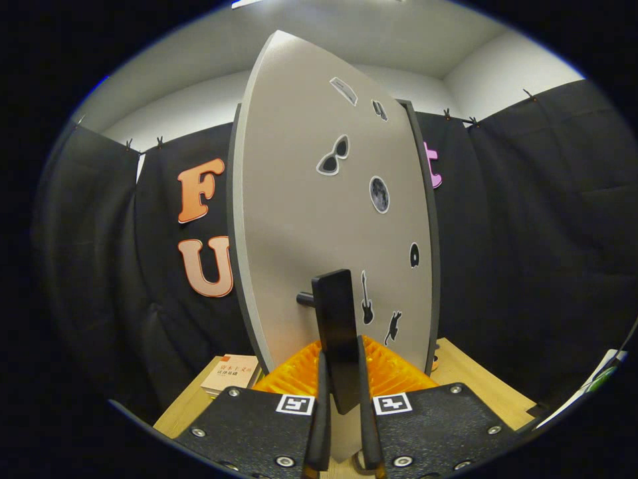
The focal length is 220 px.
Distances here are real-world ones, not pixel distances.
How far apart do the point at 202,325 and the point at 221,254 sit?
410mm

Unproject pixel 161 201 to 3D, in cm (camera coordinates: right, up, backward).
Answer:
(-79.6, 22.2, -86.9)

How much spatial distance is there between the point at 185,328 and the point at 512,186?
5.753ft

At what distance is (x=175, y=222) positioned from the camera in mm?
855

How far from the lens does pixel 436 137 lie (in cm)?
85.3

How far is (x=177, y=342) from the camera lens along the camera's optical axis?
32.23 inches

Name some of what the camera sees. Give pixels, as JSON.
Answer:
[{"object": "flat black handle", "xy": [334, 313]}, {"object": "light wooden table", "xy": [477, 386]}, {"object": "book", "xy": [231, 374]}]

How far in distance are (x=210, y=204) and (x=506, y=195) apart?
1344mm

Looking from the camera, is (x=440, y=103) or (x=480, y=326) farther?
(x=440, y=103)

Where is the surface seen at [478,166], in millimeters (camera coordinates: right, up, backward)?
(775, 434, -814)

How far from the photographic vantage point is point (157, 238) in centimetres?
85.6

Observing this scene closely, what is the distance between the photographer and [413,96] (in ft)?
3.426

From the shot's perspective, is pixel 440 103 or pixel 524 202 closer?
pixel 524 202

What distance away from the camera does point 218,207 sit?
832mm

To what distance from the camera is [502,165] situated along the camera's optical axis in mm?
721

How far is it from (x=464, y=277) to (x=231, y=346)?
1.123 m

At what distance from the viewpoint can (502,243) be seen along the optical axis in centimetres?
75.8
